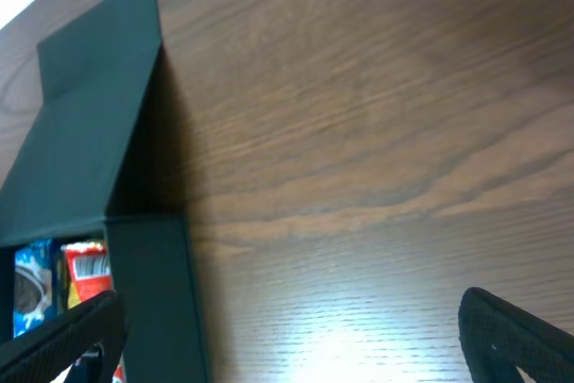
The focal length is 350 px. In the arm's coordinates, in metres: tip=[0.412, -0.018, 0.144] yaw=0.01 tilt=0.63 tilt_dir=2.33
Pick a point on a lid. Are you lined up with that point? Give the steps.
Lid: at (97, 54)
Where the gripper would land, going straight down: (390, 246)
Offset right in the image ≈ -0.309 m
Offset up in the image ≈ 0.185 m
Image right, in the arm's axes = (cos(yaw), sin(yaw)) = (cos(0.01), sin(0.01)) = (1.000, 0.010)
Image up, in the arm's axes = (-sin(yaw), cos(yaw)) = (-0.010, 1.000)
Move = offset right × image right + offset up × image up = -0.309 × (1.000, 0.010) + 0.185 × (-0.010, 1.000) = (-0.311, 0.182) m
Target = tip + move = (0.412, -0.018) + (-0.311, 0.182) = (0.101, 0.164) m
Distance to move = √((-0.311)² + 0.182²) = 0.360 m
Lined up (within 0.02 m)? 0.360 ≥ 0.02, so no
